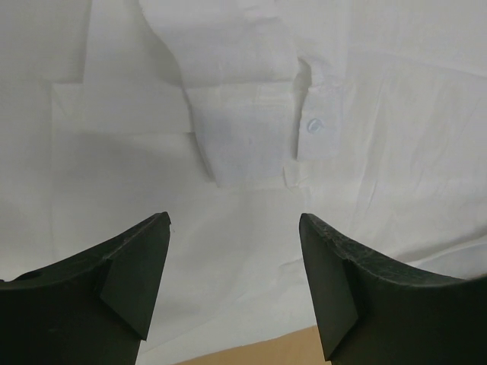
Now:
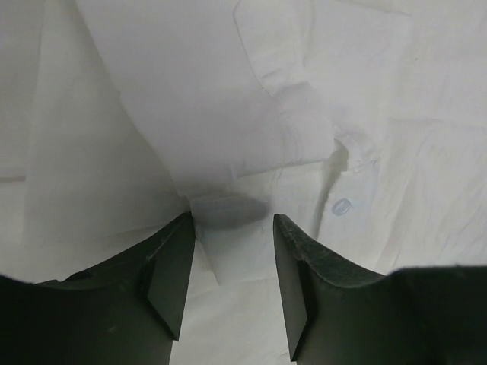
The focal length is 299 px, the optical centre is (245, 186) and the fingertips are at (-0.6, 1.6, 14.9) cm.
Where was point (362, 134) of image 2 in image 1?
[324, 62]
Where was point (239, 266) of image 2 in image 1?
[233, 169]
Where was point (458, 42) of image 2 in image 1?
out of view
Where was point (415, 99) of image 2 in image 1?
[370, 35]
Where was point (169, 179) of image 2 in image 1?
[181, 88]
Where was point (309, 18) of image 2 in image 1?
out of view
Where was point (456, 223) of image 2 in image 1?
[427, 155]
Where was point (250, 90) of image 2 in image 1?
[235, 16]
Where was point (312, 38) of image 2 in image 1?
out of view
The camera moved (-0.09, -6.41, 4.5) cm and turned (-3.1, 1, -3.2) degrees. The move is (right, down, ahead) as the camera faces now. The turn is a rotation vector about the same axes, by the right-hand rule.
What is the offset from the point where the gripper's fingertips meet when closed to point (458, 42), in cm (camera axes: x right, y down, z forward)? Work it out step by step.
In image 1: out of view, so can't triangulate
Depth ~ 17.1 cm
Right of the camera ~ 12.4 cm
Down from the camera ~ -8.4 cm
From the fingertips = (right, down, depth) - fingertips = (12.4, -8.4, 17.1) - (-0.6, 1.6, 14.9) = (13.0, -10.0, 2.2) cm
Is that point where the fingertips would close? no
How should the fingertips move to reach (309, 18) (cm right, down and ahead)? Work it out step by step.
In image 1: out of view, so can't triangulate
Depth ~ 13.0 cm
Right of the camera = (x - centre x) * depth / focal length = (309 - 245) * 13.0 / 299 = 2.8 cm
Down from the camera = (y - centre y) * depth / focal length = (18 - 186) * 13.0 / 299 = -7.3 cm
From the fingertips = (right, down, depth) - fingertips = (2.8, -7.3, 13.0) - (-0.6, 1.6, 14.9) = (3.4, -8.9, -1.9) cm
Is that point where the fingertips would close? no
